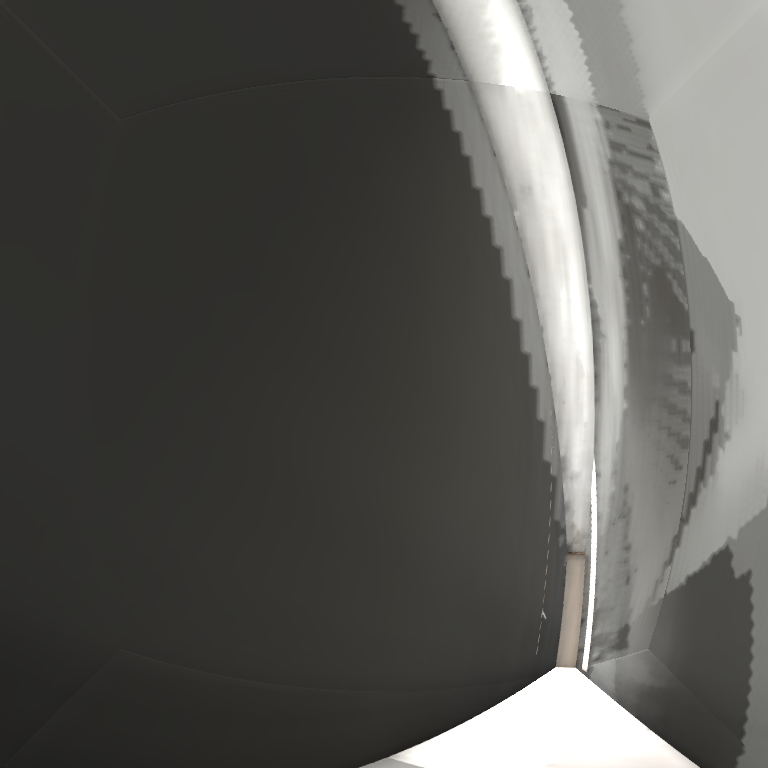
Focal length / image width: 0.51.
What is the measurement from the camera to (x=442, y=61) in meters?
0.262

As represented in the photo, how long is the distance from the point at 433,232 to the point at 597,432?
79.8 centimetres

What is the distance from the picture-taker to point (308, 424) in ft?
0.244

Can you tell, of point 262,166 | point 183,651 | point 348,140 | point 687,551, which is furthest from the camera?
point 687,551

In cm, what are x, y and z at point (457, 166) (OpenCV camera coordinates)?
(4.8, -14.2, 22.5)

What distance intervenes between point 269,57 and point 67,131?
0.194 ft

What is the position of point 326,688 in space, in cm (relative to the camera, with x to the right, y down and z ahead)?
(-1.2, 6.6, 6.6)

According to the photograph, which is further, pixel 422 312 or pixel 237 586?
pixel 422 312

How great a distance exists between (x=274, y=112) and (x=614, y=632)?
49.8 centimetres

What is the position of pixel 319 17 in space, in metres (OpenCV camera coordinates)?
(-0.021, -0.121, 0.088)

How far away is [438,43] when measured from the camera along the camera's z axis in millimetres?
269

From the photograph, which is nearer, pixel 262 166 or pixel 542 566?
pixel 262 166

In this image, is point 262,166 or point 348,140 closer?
point 262,166

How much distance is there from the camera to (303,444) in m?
0.072

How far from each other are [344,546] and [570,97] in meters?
0.373

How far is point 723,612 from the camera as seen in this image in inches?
2.88

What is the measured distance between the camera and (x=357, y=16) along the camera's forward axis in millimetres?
114

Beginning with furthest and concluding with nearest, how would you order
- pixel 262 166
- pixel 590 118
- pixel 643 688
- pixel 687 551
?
1. pixel 590 118
2. pixel 643 688
3. pixel 687 551
4. pixel 262 166

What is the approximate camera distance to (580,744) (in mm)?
101

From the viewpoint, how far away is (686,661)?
0.093 metres

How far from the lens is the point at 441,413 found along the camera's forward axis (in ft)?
0.466

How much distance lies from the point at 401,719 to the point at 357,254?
141mm

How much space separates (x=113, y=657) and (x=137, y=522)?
1.9cm
